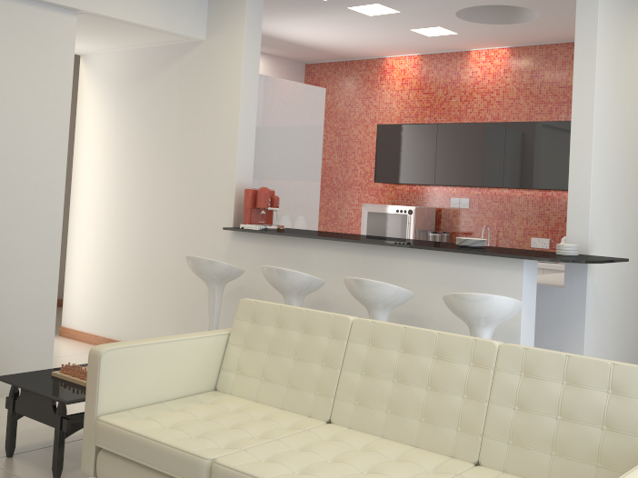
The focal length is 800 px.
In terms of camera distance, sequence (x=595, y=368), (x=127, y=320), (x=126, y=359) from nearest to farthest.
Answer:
(x=595, y=368) < (x=126, y=359) < (x=127, y=320)

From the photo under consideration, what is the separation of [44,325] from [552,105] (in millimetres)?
5159

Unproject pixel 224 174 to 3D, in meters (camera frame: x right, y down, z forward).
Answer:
(-0.76, -0.53, 6.56)

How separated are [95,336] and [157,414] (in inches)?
159

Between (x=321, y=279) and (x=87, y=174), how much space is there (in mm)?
3379

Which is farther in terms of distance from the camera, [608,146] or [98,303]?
[98,303]

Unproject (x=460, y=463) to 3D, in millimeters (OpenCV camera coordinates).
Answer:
(574, 901, 3331)

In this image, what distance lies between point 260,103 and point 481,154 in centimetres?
252

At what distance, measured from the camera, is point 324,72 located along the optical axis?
995cm

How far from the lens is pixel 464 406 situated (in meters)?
3.42

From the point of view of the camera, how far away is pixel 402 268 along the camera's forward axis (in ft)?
17.8

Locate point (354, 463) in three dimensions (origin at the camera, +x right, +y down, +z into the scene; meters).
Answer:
(0.15, 0.89, 3.31)

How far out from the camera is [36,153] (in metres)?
5.77

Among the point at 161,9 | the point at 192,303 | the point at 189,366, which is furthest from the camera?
the point at 192,303

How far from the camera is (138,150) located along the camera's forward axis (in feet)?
24.0

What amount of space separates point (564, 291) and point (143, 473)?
303 centimetres

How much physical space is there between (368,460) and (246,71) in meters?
3.94

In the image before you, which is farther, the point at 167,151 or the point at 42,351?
the point at 167,151

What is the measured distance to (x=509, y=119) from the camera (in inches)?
326

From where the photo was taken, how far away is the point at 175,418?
382 cm

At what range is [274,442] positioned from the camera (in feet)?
11.6

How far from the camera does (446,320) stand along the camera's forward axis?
5199 mm

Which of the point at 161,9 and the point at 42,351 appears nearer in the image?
the point at 42,351
